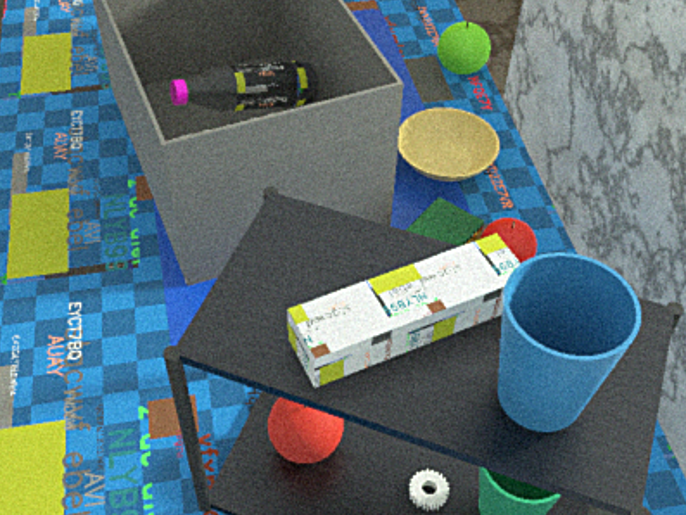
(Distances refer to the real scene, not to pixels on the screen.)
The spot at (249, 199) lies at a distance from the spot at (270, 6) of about 16.1 in.
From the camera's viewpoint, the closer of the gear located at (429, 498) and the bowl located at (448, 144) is the gear.
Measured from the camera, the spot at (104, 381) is 36.9 in away.
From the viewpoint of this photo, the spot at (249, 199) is 37.8 in away.
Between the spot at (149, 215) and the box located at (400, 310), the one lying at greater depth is the spot at (149, 215).
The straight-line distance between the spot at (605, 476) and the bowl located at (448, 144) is 26.1 in.
